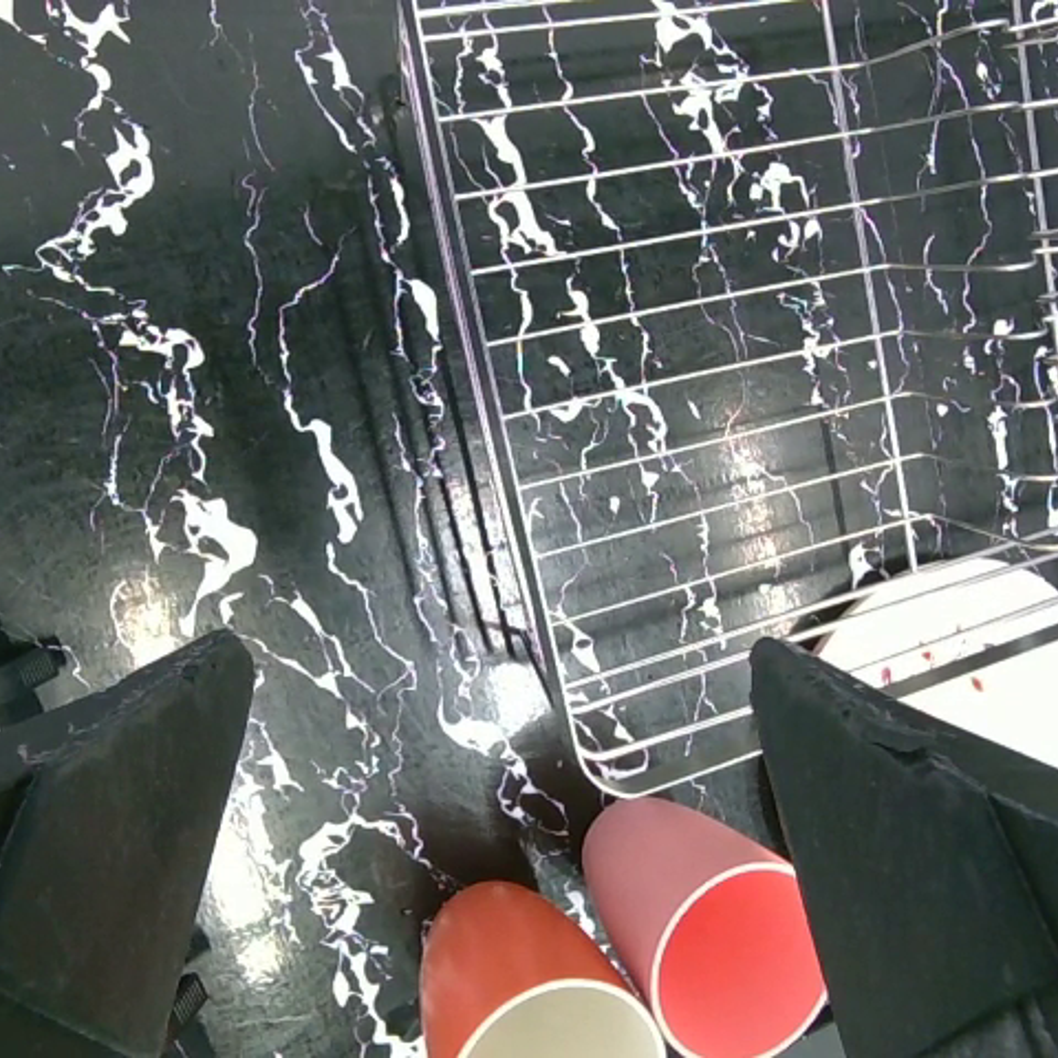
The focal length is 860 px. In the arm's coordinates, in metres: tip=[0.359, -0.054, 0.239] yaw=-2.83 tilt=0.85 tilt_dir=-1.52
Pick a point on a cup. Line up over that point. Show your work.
Cup: pixel (710, 937)
Going straight down, the gripper lands at: (359, 556)
Error right in the picture ~ 0.142 m
Error up in the picture ~ -0.161 m
Picture right, in the arm's axes = (cos(yaw), sin(yaw)) = (cos(-2.83), sin(-2.83)) = (-0.952, -0.307)
Picture up, in the arm's axes = (-sin(yaw), cos(yaw)) = (0.307, -0.952)
Move = error right * picture right + error up * picture up = 0.142 * (-0.952, -0.307) + (-0.161) * (0.307, -0.952) = (-0.185, 0.110) m
Goal = tip + move = (0.359, -0.054) + (-0.185, 0.110) = (0.174, 0.056) m
Distance to move = sqrt((-0.185)**2 + 0.110**2) = 0.215 m
Lined up before moving (within 0.02 m)? 0.215 >= 0.02, so no
